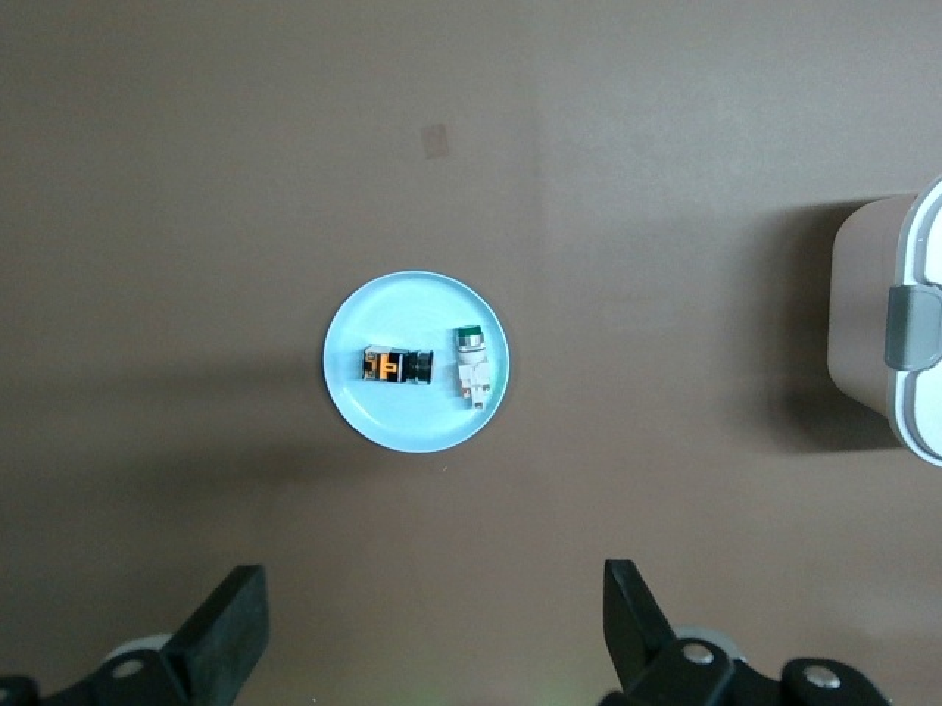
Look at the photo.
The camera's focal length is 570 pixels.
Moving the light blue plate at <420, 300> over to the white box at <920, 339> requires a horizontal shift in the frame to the right.
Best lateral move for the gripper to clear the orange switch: right.
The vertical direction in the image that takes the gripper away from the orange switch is down.
